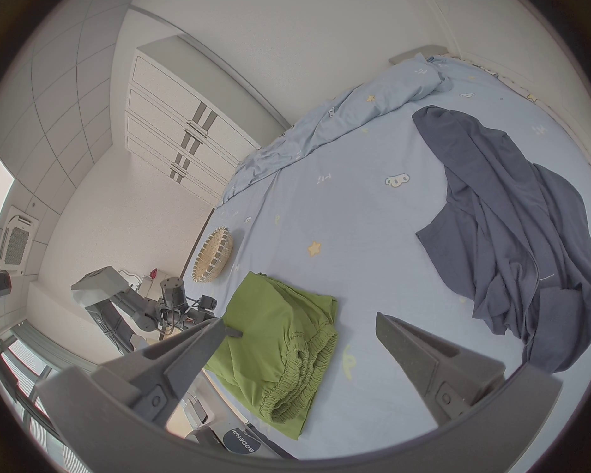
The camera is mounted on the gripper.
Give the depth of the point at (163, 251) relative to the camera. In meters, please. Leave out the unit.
2.715
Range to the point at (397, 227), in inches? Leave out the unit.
10.4
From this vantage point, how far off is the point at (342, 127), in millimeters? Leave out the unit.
540
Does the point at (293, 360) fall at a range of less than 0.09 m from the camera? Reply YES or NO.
NO.
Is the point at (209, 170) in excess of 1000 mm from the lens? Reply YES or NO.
YES.
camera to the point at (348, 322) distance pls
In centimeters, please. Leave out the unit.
24.1
